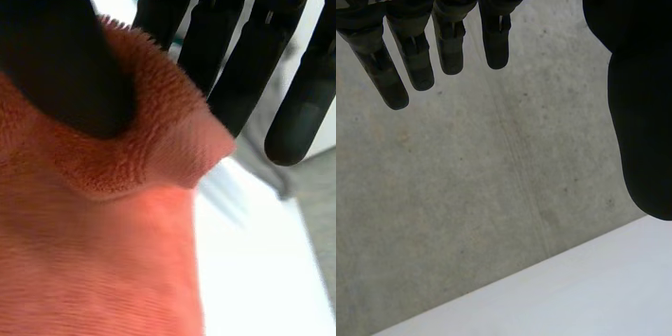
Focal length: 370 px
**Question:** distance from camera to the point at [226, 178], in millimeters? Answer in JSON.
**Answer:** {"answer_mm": 470}

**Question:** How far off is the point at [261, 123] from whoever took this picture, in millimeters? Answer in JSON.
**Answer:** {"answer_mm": 662}

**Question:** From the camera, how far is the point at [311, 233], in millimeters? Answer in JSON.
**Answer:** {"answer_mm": 779}

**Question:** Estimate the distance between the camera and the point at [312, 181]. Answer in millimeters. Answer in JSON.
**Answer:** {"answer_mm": 849}

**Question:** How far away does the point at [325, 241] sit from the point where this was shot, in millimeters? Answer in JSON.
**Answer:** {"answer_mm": 750}

